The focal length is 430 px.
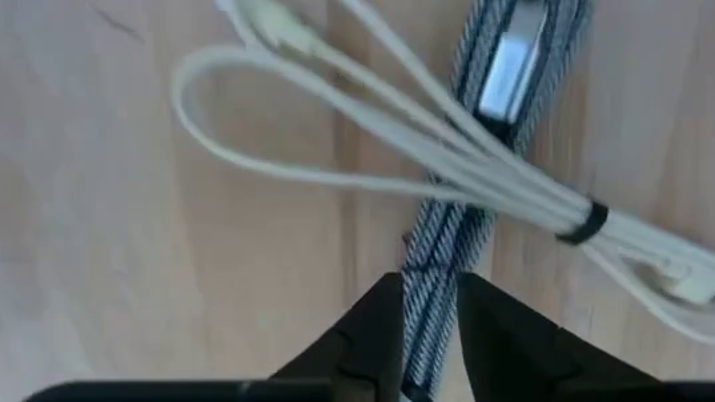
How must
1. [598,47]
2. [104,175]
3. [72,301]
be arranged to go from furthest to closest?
[72,301] > [104,175] > [598,47]

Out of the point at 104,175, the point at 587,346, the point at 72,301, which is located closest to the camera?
the point at 587,346

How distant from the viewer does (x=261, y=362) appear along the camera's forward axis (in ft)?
0.518

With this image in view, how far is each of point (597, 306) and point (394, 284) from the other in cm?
8.4

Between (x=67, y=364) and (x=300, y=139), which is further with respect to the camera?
(x=67, y=364)

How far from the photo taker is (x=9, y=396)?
0.572ft

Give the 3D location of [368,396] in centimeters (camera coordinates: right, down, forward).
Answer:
(0.1, 2.4, 5.2)

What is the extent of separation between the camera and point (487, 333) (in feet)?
0.255

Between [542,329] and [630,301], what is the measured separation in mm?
89

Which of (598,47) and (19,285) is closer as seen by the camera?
(598,47)

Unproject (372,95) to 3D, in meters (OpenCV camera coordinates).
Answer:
(0.004, -0.027, 0.112)

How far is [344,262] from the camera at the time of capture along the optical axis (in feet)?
0.454

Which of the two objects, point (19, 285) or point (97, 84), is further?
point (19, 285)

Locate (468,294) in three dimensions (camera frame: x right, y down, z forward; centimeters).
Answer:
(2.4, 2.0, 9.1)

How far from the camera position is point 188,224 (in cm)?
13.7

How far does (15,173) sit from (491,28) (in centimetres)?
14.2

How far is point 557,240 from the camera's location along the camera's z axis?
0.424ft

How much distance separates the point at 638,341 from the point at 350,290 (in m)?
0.102

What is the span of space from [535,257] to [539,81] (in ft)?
0.185

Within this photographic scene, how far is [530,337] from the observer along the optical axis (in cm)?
6.8

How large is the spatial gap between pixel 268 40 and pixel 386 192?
5.2 centimetres

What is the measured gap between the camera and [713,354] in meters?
0.142

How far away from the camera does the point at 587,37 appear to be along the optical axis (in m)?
0.106
